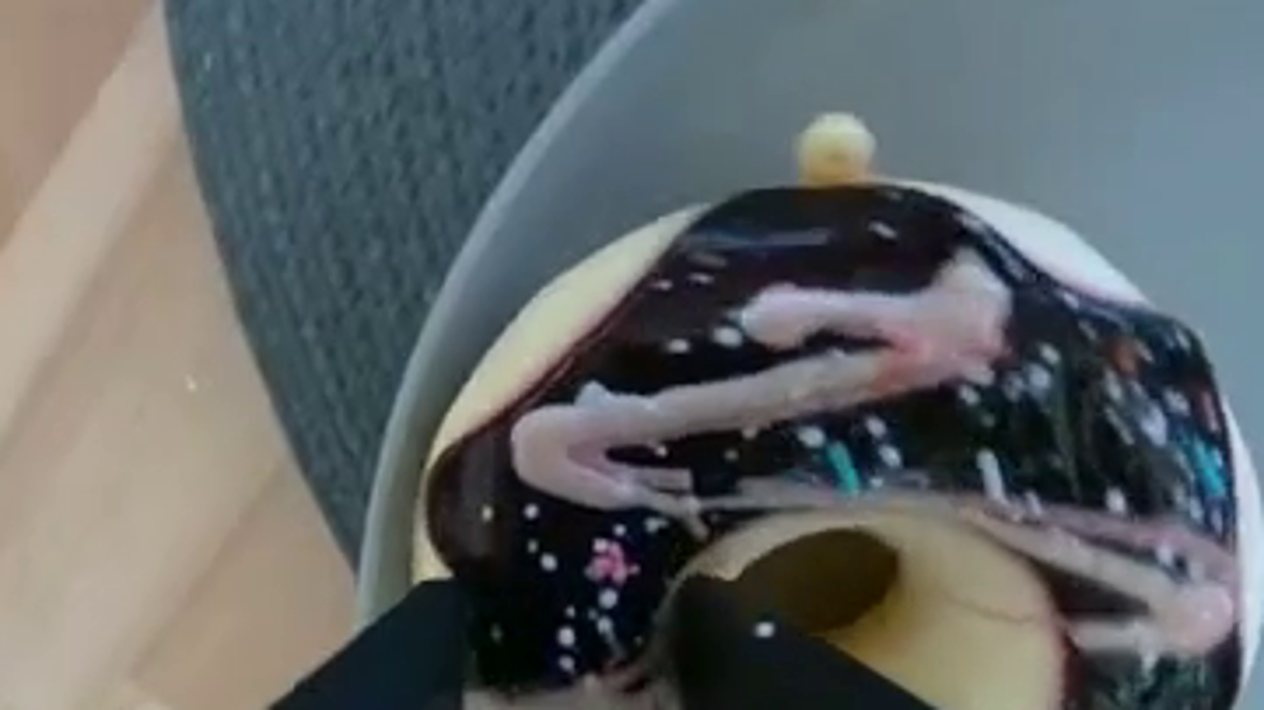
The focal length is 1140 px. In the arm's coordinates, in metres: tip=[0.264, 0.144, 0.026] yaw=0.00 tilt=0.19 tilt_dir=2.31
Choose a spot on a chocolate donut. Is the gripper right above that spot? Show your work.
Chocolate donut: pixel (565, 620)
Where the gripper would land: (576, 638)
Offset right in the picture ≈ -0.001 m
Offset up in the picture ≈ 0.003 m
Picture right, in the arm's axes = (cos(yaw), sin(yaw)) = (cos(0.00), sin(0.00)) = (1.000, 0.000)
Picture up, in the arm's axes = (-sin(yaw), cos(yaw)) = (0.000, 1.000)
Move = offset right × picture right + offset up × picture up = -0.001 × (1.000, 0.000) + 0.003 × (0.000, 1.000) = (-0.001, 0.003) m
Target = tip + move = (0.264, 0.144) + (-0.001, 0.003) = (0.263, 0.147) m
Distance to move = √((-0.001)² + 0.003²) = 0.003 m
Lined up (within 0.02 m)? 0.003 < 0.02, so yes
